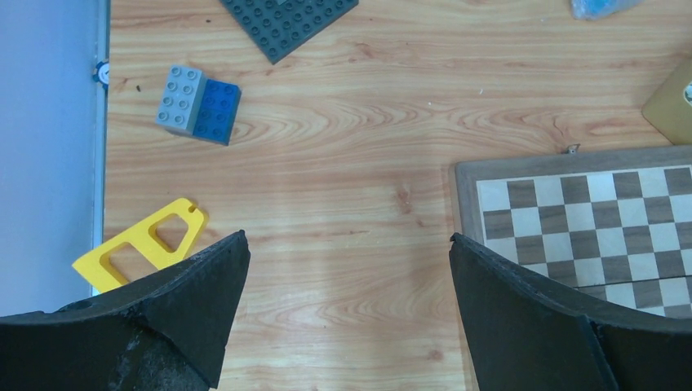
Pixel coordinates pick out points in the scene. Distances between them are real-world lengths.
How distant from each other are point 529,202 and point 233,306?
34.1 centimetres

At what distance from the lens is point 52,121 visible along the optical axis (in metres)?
0.349

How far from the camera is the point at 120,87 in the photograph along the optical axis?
0.388 metres

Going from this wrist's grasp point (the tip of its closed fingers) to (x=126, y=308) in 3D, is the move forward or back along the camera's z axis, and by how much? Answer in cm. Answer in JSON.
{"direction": "back", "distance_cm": 7.9}

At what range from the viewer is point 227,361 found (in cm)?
36.1

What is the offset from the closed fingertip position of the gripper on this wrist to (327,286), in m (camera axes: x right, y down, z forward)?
(-0.025, 0.076, 0.227)

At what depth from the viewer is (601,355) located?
61 millimetres

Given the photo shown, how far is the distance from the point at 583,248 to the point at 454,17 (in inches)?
11.93

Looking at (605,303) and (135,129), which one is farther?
(135,129)

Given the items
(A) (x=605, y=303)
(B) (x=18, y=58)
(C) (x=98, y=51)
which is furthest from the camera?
(C) (x=98, y=51)

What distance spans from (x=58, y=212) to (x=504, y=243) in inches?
17.97

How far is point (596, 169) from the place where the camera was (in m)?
0.386

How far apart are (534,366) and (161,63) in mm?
448

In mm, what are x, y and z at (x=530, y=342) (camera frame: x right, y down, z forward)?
(43, 35, 85)

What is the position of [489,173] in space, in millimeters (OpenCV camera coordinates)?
(146, -27, 377)

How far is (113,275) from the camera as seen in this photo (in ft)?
1.147

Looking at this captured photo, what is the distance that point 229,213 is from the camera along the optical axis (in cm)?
38.0

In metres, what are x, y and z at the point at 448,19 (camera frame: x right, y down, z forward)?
(0.116, -0.216, 0.423)

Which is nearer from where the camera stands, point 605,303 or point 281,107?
point 605,303

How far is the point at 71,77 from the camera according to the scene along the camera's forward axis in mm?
375

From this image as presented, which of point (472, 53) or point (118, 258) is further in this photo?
point (472, 53)

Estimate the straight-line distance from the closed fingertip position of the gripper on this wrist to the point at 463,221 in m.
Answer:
0.249

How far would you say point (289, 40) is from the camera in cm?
39.7

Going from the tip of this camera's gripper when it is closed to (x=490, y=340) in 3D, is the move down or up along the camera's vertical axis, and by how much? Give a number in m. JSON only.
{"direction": "down", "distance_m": 0.026}

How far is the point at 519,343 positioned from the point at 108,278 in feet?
1.264

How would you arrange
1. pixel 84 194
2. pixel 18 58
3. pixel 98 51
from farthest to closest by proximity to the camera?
pixel 98 51
pixel 84 194
pixel 18 58

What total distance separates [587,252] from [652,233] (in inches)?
3.11
